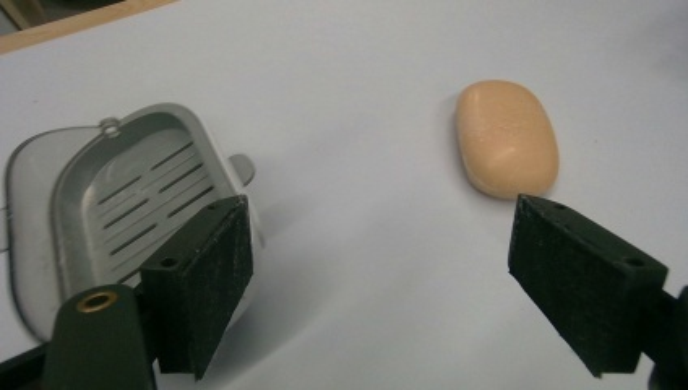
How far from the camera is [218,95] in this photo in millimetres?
262

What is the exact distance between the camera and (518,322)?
0.556ft

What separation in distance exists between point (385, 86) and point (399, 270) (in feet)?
0.475

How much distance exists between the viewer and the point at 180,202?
167mm

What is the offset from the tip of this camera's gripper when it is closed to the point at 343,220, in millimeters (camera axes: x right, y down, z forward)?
(-10, 8, 89)

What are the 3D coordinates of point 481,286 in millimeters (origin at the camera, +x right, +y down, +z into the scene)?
(71, 47, 180)

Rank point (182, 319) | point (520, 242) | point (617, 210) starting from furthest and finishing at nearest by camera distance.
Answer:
point (617, 210)
point (520, 242)
point (182, 319)

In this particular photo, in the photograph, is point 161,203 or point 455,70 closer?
point 161,203

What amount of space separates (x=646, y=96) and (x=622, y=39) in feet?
0.236

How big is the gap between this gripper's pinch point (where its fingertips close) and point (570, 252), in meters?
0.054

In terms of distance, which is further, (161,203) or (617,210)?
(617,210)

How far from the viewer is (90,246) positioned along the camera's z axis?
16.7 cm

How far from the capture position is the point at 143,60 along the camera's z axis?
286mm

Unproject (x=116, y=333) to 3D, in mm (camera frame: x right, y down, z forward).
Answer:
(-36, 22, 55)

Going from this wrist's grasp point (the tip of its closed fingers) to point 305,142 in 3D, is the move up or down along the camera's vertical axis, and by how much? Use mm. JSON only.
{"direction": "up", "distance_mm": 41}

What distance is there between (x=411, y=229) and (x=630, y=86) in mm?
215

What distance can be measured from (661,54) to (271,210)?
0.334 meters

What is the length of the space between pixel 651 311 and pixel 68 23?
1.437ft

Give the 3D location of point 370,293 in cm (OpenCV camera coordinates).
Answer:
(1.4, 5.0, 17.8)

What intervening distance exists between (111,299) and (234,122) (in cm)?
19.8

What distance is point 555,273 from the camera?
79 mm

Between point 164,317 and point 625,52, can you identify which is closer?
point 164,317

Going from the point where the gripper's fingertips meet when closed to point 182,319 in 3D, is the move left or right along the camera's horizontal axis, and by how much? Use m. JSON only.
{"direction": "left", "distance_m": 0.041}

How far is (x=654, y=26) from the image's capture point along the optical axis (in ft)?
1.001

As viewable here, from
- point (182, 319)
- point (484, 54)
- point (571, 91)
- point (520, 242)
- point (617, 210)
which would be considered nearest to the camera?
point (182, 319)

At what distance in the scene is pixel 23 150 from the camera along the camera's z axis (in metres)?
0.151

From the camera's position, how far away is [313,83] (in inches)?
10.54
